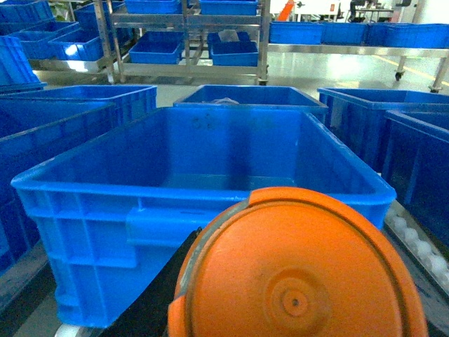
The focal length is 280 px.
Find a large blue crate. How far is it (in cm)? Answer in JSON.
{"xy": [114, 203], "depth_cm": 22.8}
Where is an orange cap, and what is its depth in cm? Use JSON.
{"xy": [289, 263], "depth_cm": 7.3}
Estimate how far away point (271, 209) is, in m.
0.070
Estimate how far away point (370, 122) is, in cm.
65.3
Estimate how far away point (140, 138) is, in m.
0.486
